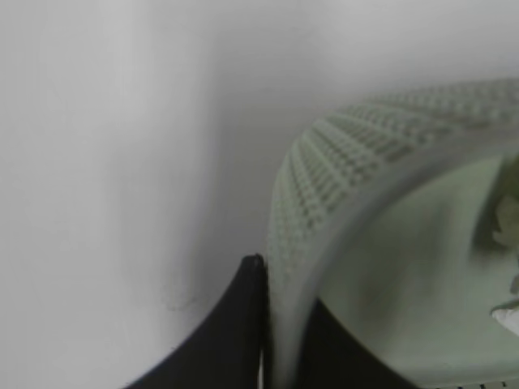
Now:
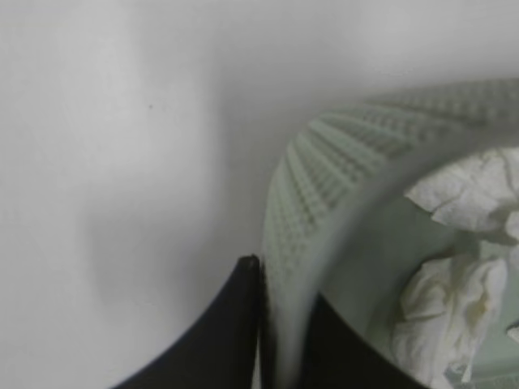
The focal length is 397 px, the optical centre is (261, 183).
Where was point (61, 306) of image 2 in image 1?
out of view
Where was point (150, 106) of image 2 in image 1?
out of view
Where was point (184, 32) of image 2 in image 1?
out of view
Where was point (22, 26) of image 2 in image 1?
out of view
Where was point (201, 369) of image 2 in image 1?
on the gripper
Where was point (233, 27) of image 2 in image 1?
out of view
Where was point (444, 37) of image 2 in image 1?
out of view
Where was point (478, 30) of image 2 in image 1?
out of view
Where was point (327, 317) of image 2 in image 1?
on the gripper
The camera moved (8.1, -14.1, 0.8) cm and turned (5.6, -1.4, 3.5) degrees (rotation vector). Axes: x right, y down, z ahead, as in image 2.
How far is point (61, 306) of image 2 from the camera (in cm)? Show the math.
Same point in image 1: out of view, so can't triangulate
Depth ≈ 16.5 cm
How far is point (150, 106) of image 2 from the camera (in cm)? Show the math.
Same point in image 1: out of view, so can't triangulate
Depth ≈ 14.5 cm
